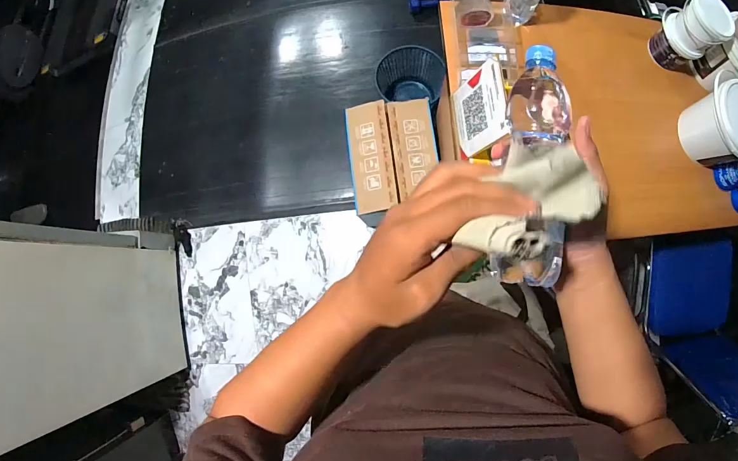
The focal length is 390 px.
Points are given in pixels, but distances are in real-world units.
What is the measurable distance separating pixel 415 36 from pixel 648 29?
1.10 m

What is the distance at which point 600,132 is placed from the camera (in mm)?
745

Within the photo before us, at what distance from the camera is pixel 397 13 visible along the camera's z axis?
1602 mm

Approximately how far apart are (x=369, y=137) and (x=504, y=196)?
98.3 cm

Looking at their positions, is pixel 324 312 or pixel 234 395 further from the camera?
pixel 234 395

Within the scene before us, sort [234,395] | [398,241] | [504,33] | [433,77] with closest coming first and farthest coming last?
[398,241]
[234,395]
[504,33]
[433,77]

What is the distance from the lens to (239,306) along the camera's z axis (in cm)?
157.9

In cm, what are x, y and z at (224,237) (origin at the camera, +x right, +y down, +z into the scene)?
(-63.3, 2.8, 162.1)

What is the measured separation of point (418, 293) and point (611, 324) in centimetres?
21.7

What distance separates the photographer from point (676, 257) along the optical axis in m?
0.97

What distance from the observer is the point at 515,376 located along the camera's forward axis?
0.34 meters

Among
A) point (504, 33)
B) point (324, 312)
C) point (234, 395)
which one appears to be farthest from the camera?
point (504, 33)

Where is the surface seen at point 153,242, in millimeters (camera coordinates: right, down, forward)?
(-886, 46, 1411)

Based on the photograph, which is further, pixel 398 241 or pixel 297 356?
pixel 297 356

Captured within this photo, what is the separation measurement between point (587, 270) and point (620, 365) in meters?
0.11

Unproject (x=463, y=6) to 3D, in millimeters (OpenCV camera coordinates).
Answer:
(187, -482, 716)

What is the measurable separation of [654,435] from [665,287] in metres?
0.95

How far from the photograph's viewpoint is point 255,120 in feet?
5.50

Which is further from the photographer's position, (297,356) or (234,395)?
(234,395)

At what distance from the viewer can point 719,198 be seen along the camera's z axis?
0.68 meters

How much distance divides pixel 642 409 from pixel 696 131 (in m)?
0.76

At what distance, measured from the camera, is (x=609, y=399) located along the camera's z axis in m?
0.33

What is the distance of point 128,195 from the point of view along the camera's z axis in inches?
67.77
